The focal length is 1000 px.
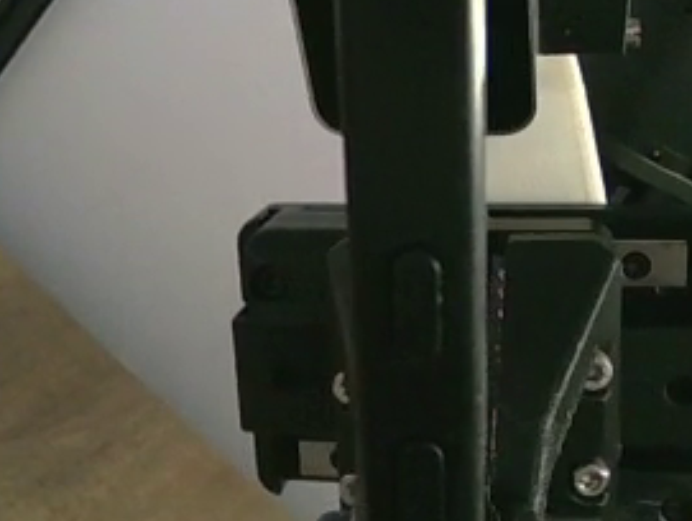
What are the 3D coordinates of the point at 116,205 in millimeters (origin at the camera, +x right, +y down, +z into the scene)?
(-209, -52, 935)

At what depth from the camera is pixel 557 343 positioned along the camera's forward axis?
157 mm

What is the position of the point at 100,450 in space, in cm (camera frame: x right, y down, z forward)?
(-18.5, 14.3, 78.4)

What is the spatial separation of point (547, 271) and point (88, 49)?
816 mm

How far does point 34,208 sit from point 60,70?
13.2 centimetres

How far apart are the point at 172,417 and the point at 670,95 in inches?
27.31

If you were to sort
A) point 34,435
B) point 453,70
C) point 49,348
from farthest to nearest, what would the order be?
point 49,348
point 34,435
point 453,70

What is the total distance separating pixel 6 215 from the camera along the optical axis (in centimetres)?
96.6

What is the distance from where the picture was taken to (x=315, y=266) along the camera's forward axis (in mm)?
200

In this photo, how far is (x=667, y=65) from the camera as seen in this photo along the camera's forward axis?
0.804 ft

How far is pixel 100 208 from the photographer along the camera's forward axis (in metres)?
0.940

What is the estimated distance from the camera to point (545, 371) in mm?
153

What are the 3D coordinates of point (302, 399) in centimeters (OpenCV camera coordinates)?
(-0.9, 2.8, 21.0)

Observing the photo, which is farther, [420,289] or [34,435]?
[34,435]

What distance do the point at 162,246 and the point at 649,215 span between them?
0.766m

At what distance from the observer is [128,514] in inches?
29.52

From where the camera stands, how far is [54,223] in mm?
954

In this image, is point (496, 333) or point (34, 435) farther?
point (34, 435)

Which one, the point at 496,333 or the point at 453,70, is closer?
the point at 453,70

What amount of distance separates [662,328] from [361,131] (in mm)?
157

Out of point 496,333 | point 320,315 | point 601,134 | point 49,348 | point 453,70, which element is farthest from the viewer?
point 49,348

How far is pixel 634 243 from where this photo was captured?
0.640 ft

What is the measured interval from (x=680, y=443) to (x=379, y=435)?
157 millimetres
